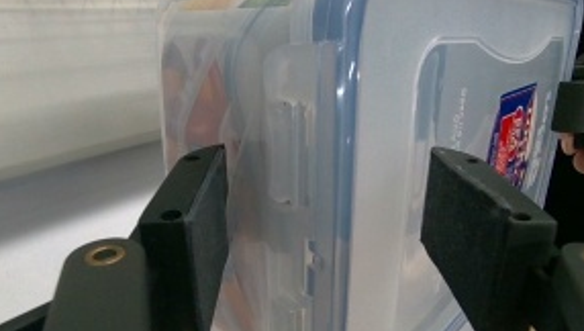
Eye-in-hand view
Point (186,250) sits 8.0cm from the camera.
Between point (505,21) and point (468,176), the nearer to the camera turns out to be point (468,176).
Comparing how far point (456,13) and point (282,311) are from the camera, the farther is point (456,13).
